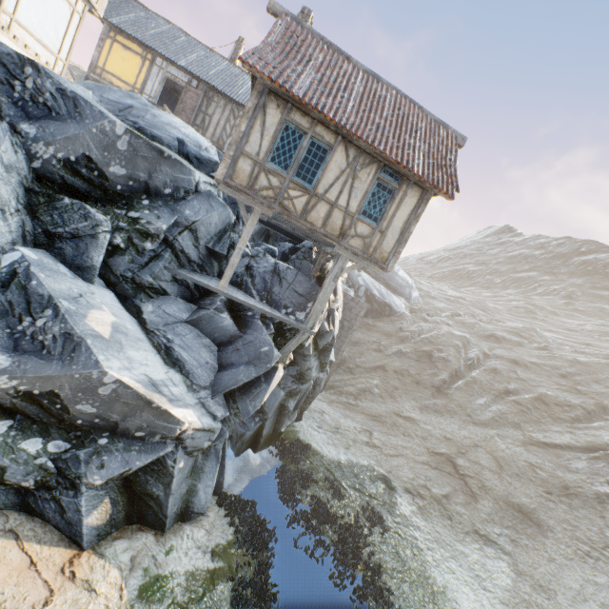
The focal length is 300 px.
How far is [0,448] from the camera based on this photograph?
616cm

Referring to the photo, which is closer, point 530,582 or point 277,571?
point 277,571

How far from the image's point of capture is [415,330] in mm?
34062

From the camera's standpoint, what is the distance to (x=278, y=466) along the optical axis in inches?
559

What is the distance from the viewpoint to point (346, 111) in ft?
30.3

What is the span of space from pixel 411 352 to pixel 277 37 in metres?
27.4

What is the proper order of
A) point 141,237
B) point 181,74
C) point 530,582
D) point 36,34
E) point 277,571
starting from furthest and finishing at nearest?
point 181,74 → point 530,582 → point 36,34 → point 277,571 → point 141,237

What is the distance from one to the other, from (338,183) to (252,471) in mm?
12049

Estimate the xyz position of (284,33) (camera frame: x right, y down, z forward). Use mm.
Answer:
(-651, -8613, 9688)

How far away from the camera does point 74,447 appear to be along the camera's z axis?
6.91 meters

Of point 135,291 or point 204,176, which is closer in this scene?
point 135,291

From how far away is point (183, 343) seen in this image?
9.41 m

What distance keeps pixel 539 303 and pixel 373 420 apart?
2672 inches

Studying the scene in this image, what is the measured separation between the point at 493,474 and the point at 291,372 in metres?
13.9

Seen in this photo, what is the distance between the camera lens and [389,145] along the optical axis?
9617mm

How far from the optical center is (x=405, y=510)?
13922mm

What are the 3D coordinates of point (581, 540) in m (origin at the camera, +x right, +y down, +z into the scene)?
(13.18, 11.24, 14.47)

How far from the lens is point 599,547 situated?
1420 cm

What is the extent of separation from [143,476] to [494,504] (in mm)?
17209

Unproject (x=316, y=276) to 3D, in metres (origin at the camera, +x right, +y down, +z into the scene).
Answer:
(0.55, -1.30, 14.07)

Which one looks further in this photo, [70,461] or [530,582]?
[530,582]

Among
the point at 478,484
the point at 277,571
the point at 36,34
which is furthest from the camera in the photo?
the point at 478,484

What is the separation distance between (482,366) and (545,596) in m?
21.2
